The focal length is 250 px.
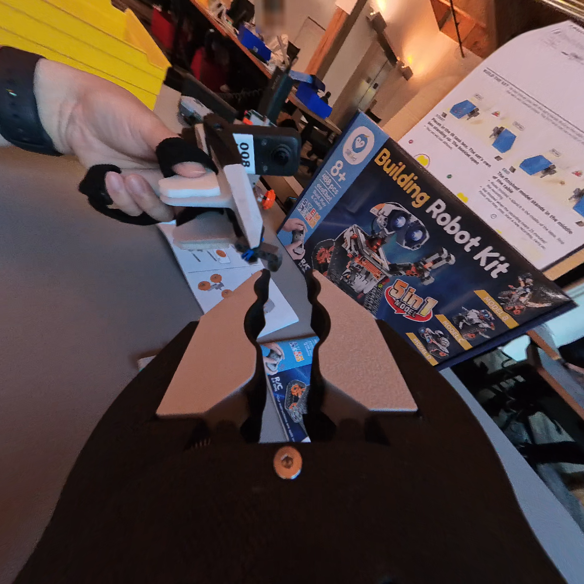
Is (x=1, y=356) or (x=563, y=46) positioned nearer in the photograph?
(x=1, y=356)

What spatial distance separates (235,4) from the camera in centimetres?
282.5

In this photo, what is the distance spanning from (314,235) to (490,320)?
25.0 cm

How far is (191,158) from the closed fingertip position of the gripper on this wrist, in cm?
10.3

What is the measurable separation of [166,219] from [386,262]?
25.8 centimetres

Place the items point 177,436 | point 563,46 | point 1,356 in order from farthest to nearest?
point 563,46
point 1,356
point 177,436

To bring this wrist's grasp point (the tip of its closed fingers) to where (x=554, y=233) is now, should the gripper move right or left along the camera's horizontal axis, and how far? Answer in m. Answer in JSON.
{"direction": "right", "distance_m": 0.344}

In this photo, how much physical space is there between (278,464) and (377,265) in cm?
31.0

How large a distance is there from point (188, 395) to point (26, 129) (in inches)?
9.97

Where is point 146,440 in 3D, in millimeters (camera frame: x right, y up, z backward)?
(-34, -35, -58)

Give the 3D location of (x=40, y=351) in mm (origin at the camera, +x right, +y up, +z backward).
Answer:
(-176, -42, -171)

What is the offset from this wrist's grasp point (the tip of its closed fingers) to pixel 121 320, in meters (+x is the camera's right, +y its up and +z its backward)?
(-0.147, -0.038, -0.060)

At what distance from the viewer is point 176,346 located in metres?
0.083

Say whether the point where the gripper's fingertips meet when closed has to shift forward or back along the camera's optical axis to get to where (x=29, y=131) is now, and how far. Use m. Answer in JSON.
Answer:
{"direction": "forward", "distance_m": 0.031}

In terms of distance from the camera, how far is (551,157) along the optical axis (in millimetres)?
324

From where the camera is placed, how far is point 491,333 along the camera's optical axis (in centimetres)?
25.7

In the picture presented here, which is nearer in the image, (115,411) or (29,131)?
(115,411)

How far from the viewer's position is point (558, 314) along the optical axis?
224mm

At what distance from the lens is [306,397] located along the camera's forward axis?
268mm

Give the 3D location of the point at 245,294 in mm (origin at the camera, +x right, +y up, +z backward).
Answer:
(-21, -1, -109)

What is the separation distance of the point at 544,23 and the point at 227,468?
720.2 centimetres

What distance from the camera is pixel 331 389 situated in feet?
0.227

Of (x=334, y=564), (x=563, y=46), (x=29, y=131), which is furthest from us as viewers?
(x=563, y=46)

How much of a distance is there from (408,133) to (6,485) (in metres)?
0.567

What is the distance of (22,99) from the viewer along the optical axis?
0.567 feet

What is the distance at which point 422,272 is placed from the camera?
294 millimetres

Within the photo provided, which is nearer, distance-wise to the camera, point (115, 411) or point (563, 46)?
point (115, 411)
